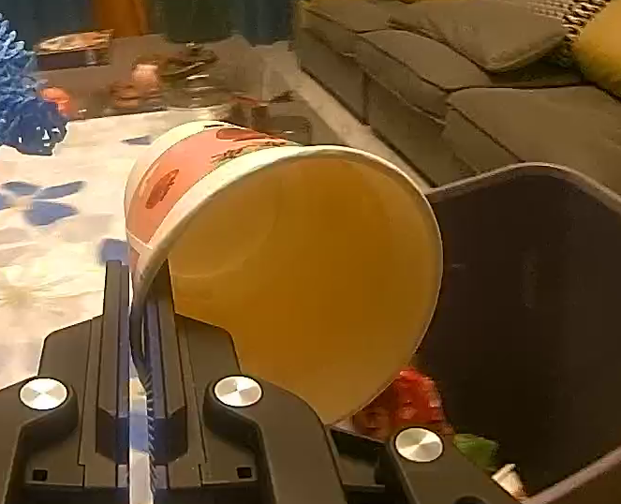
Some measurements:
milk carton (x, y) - Not in view.
